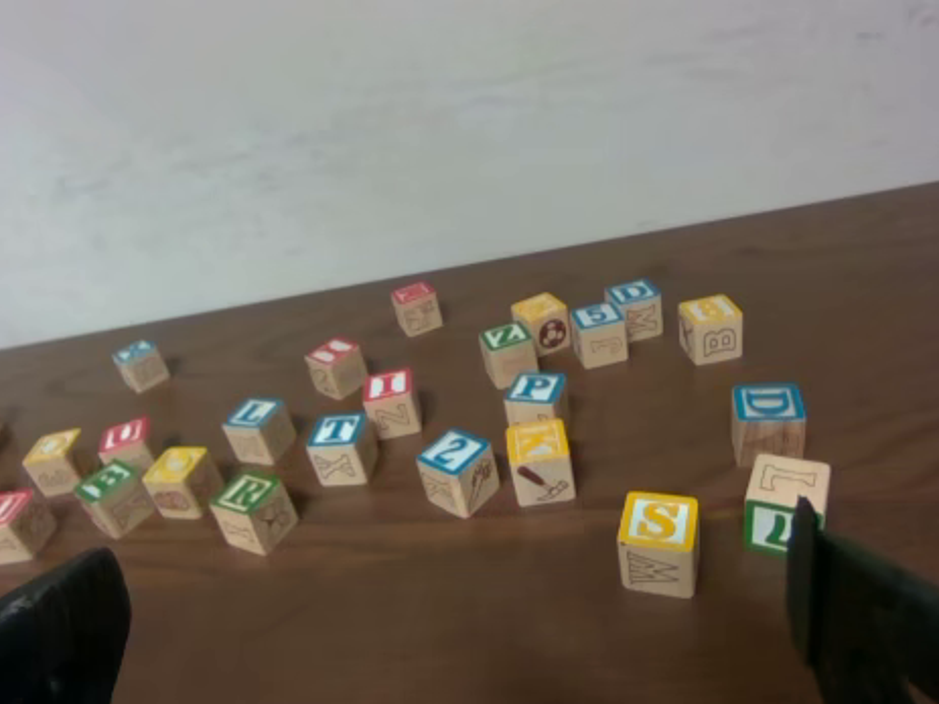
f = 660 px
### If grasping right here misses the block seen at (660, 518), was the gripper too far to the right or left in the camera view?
Left.

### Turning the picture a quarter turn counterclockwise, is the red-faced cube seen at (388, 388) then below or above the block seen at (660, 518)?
Below.

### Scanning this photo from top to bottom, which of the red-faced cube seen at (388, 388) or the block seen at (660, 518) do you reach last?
The block.

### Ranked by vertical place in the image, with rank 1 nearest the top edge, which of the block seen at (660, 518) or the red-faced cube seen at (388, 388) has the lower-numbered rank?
The red-faced cube.

